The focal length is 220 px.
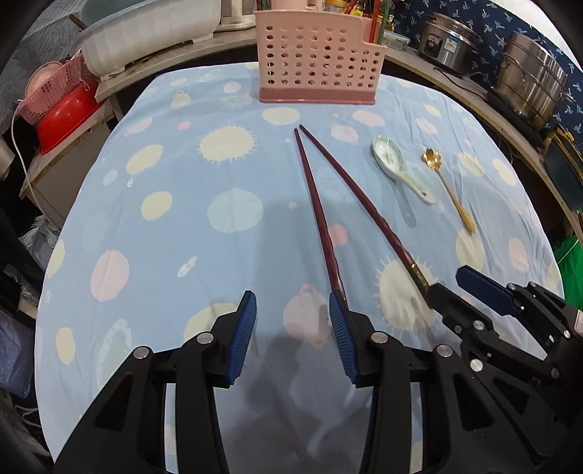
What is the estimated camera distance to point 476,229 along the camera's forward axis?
18.6 centimetres

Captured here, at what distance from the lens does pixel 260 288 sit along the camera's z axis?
0.503ft

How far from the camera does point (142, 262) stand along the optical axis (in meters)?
0.156

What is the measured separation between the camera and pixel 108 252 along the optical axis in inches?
6.13

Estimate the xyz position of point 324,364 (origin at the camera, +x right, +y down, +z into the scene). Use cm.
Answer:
(2.1, 8.2, 12.7)

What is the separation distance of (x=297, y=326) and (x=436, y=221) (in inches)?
6.48

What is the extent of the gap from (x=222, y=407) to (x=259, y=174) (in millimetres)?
196

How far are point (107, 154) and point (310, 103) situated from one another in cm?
30.9

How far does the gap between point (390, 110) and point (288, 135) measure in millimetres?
192

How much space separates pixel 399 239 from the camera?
17.6 centimetres

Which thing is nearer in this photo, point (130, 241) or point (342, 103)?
point (130, 241)

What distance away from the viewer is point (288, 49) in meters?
0.219

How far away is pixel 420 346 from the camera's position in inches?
5.16

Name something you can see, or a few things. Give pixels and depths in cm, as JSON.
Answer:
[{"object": "holder", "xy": [317, 58], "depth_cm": 23.1}]

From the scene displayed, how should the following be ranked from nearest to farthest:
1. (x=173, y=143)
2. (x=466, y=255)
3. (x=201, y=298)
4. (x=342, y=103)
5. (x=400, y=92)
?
(x=201, y=298)
(x=466, y=255)
(x=173, y=143)
(x=342, y=103)
(x=400, y=92)

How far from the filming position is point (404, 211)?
0.193m

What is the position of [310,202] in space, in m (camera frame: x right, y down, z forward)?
(0.016, -0.029, 0.192)

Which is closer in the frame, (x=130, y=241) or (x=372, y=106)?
(x=130, y=241)
